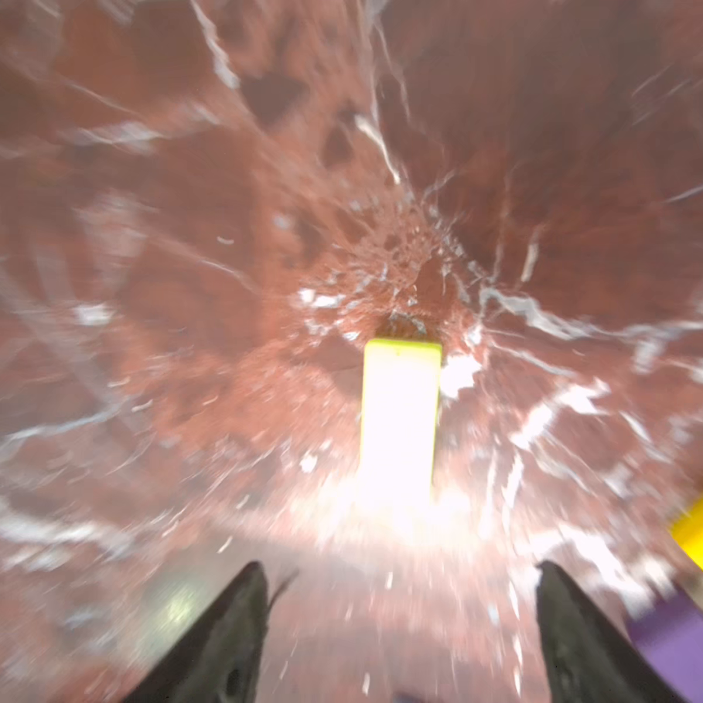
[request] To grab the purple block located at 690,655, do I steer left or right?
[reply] right
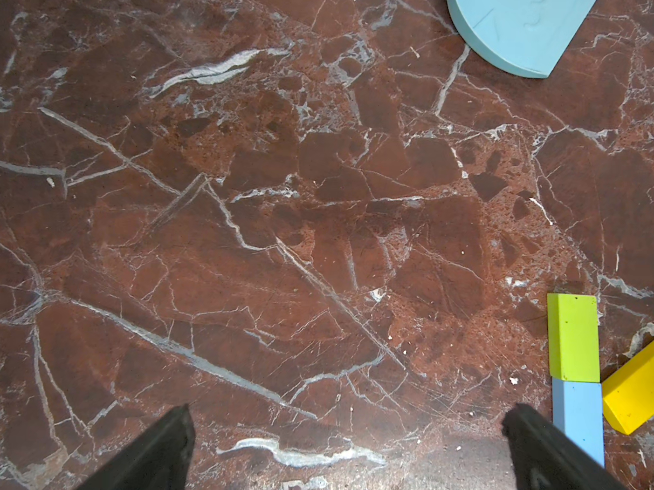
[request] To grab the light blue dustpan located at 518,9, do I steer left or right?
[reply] right
